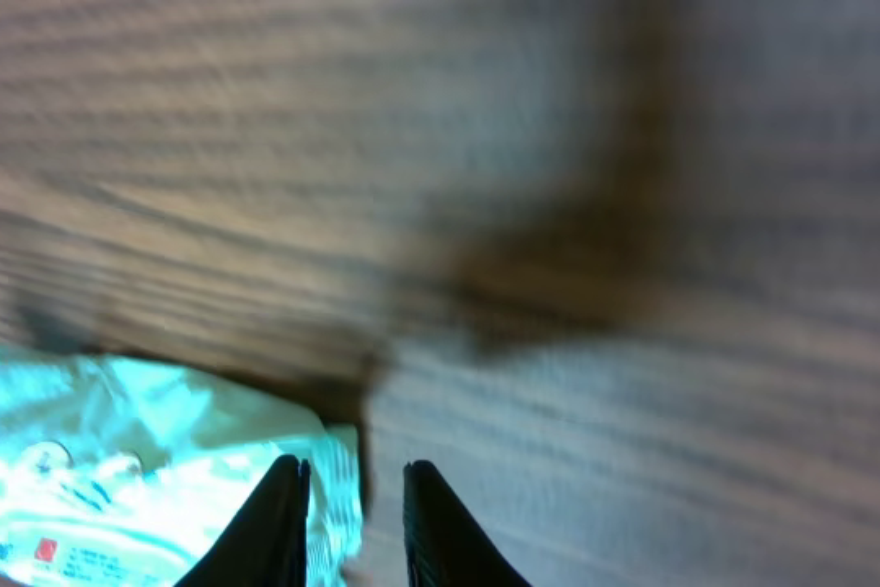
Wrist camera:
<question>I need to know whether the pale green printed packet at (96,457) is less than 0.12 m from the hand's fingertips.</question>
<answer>Yes</answer>
